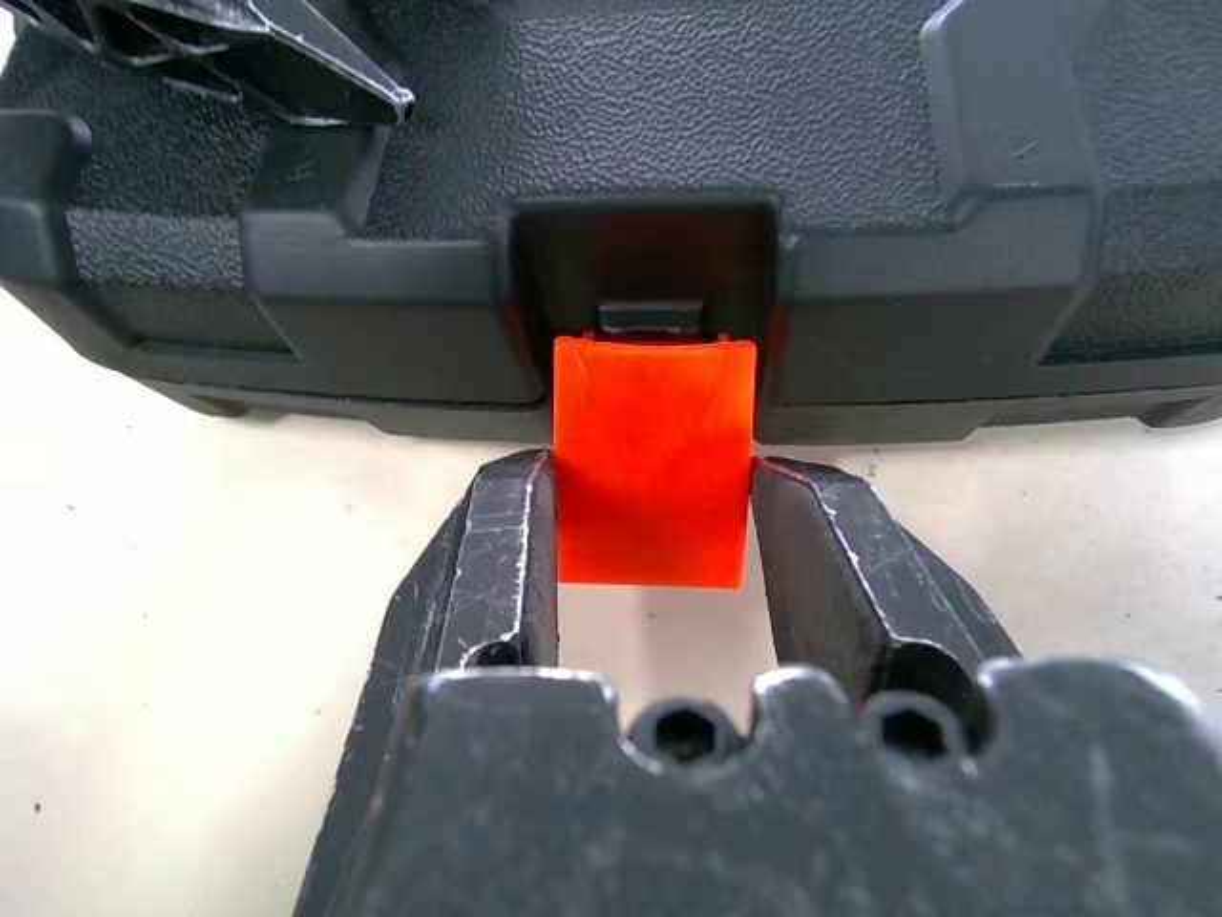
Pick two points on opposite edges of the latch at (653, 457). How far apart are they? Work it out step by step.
Real size ≈ 3.4 cm
Edges: (650, 585), (656, 343)
Apparent size = sqrt((656 - 650)^2 + (585 - 343)^2) = 242 px
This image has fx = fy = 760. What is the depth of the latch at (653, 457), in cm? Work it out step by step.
Distance = focal length * real size / apparent size = 760 * 3.4 / 242 = 10.7 cm
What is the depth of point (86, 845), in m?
0.13
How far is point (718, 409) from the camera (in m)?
0.10
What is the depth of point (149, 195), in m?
0.11
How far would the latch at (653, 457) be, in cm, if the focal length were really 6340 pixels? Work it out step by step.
Distance = focal length * real size / apparent size = 6340 * 3.4 / 242 = 89.1 cm
